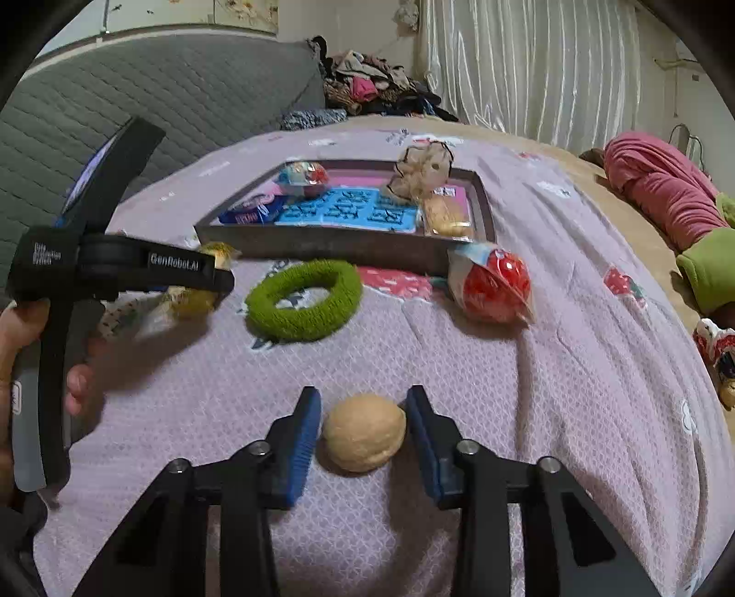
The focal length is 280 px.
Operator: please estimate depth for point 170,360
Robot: 15.8 cm.
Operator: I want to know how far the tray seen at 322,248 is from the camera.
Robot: It's about 24.0 cm away.
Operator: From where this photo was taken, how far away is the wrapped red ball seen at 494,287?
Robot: It's roughly 15.4 cm from the lens.
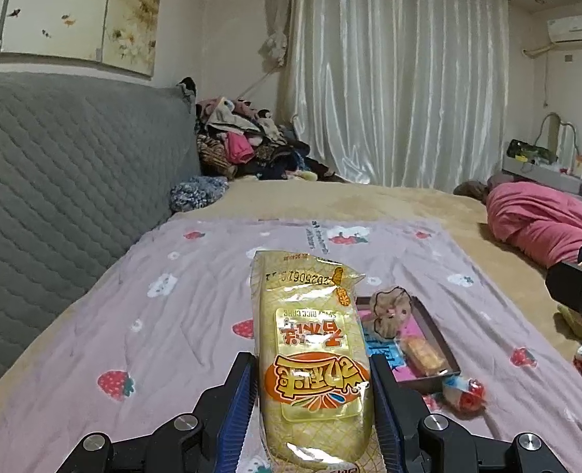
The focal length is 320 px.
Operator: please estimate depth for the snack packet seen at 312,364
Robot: 10.1 cm.
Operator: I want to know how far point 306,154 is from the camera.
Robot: It's about 241.2 cm away.
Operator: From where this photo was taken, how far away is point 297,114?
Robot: It's roughly 260.1 cm from the lens.
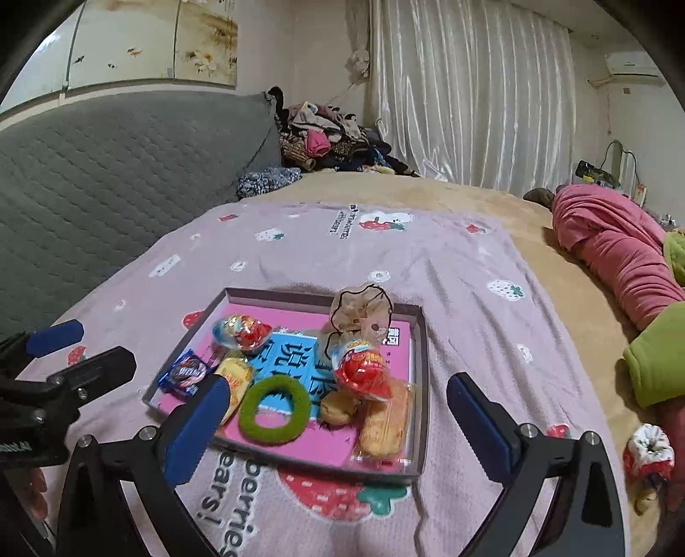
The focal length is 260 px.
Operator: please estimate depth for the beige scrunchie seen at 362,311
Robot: 31.1 cm.
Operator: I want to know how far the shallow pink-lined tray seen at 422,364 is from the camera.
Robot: It's about 28.7 cm away.
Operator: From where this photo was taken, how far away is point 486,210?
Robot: It's roughly 86.0 cm from the lens.
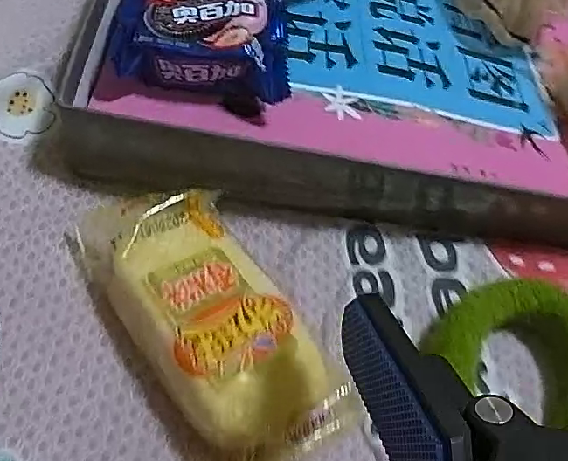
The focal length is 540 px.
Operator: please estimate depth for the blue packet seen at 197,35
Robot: 19.8 cm.
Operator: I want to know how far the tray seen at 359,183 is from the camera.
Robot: It's about 19.1 cm away.
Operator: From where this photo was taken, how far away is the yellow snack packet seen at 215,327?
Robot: It's roughly 14.6 cm from the lens.
